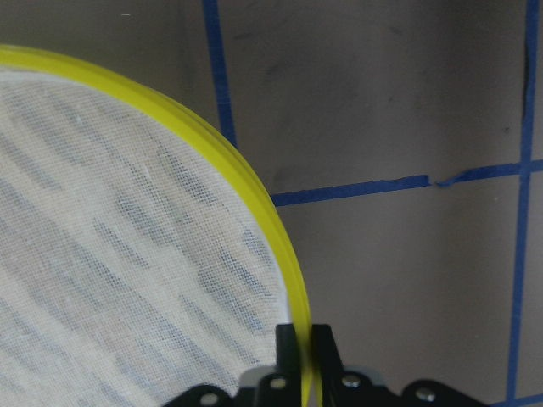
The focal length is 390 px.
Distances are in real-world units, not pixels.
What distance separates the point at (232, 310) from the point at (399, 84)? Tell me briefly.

Roughly 0.208 m in a straight line.

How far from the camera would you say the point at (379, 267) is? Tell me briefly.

0.330 m, roughly.

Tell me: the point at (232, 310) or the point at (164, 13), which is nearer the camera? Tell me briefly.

Looks like the point at (232, 310).

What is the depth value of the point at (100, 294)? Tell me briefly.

Approximately 0.207 m.

